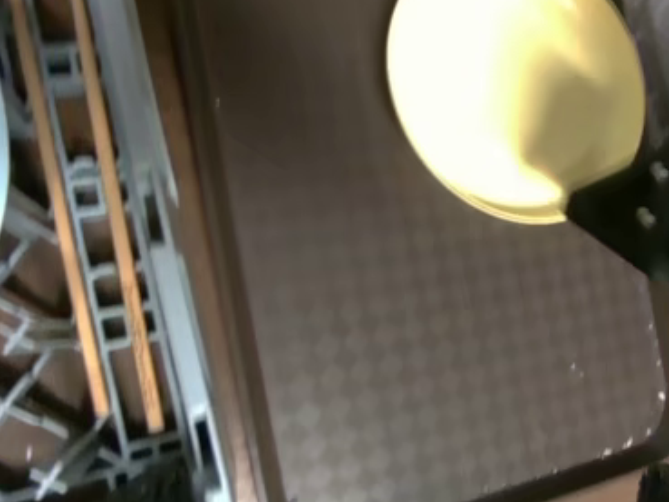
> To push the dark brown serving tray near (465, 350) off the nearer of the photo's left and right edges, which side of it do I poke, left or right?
left
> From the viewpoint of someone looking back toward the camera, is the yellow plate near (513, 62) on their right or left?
left
